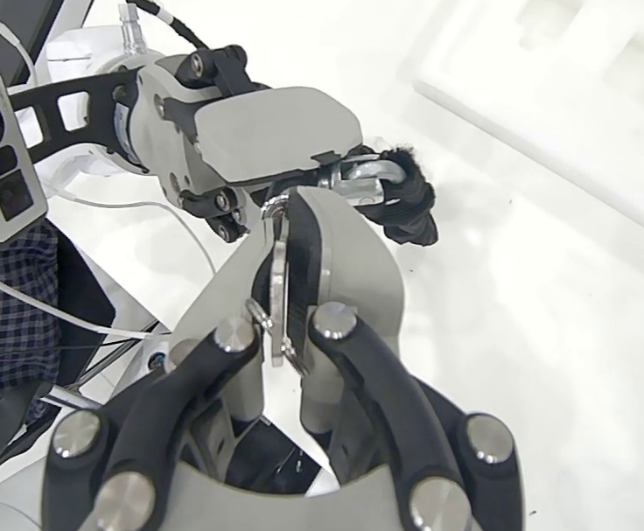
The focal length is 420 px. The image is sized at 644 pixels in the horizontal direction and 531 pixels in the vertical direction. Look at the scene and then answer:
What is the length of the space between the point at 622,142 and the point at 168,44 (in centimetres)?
50.7

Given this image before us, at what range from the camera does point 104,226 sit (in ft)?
1.789

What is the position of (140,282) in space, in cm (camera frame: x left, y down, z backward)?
(23.9, 2.2, -53.4)

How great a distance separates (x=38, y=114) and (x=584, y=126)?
401 mm

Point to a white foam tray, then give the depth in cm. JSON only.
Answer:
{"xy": [634, 72], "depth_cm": 33.0}

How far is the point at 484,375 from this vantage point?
16.61 inches

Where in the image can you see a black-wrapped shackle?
(402, 199)

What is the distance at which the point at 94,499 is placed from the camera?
6.5 centimetres

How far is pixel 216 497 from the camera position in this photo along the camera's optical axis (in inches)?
2.54

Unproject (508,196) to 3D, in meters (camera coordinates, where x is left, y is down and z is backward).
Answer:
(-0.177, -0.066, -0.399)

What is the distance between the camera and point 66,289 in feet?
2.459

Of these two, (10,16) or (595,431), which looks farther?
(10,16)

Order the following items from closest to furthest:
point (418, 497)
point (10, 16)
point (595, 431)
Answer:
point (418, 497)
point (595, 431)
point (10, 16)

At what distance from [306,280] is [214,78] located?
0.115m

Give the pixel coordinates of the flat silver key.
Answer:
[279, 284]

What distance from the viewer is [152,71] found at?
185mm

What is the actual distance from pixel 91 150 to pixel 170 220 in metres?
0.268

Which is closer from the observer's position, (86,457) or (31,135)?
(86,457)

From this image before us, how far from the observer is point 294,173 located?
0.474 ft

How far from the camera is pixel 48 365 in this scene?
732mm
